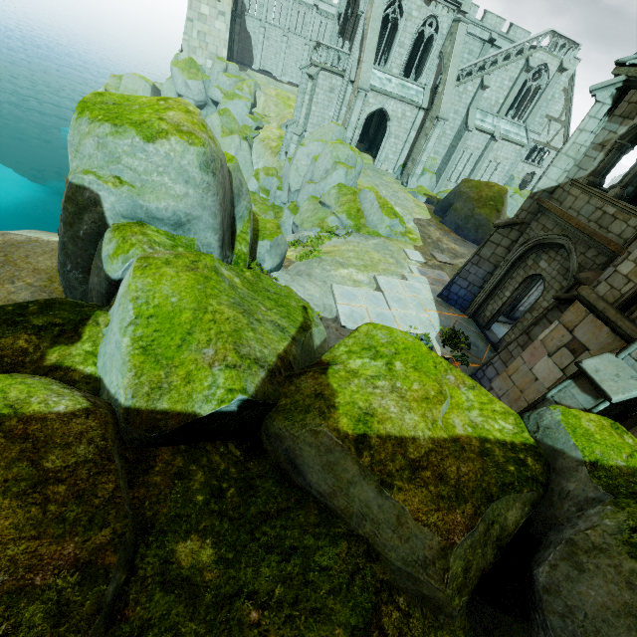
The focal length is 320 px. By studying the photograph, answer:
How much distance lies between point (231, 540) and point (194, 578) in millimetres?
319

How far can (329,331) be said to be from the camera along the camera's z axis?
1030 centimetres

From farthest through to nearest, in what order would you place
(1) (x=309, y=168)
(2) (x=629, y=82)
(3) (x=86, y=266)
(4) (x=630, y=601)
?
(1) (x=309, y=168)
(2) (x=629, y=82)
(3) (x=86, y=266)
(4) (x=630, y=601)

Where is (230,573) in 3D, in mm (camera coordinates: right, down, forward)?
(-640, 1854, 2312)

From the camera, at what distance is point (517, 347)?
350 inches

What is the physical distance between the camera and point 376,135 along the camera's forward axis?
3581cm

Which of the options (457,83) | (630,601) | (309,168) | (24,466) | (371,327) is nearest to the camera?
(24,466)

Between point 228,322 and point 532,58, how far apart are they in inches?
1530

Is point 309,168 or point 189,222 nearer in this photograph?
point 189,222

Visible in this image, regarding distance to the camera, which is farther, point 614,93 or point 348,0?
point 348,0

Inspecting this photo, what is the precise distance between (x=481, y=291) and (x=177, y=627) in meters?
13.3

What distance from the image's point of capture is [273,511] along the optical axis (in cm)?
276

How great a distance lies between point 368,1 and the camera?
23.7 m

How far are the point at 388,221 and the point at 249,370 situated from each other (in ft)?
55.6

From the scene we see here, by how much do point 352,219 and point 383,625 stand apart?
61.3 feet

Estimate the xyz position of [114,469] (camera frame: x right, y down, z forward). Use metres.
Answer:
(-1.53, 1.14, 2.40)

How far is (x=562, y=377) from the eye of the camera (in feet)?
23.4

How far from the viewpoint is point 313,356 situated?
14.9 feet

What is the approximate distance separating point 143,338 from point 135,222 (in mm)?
3333

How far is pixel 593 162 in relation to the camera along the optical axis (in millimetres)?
9234

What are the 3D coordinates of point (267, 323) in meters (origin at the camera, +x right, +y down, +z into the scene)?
(-0.61, 0.07, 3.82)

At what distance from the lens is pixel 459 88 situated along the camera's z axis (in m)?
28.9
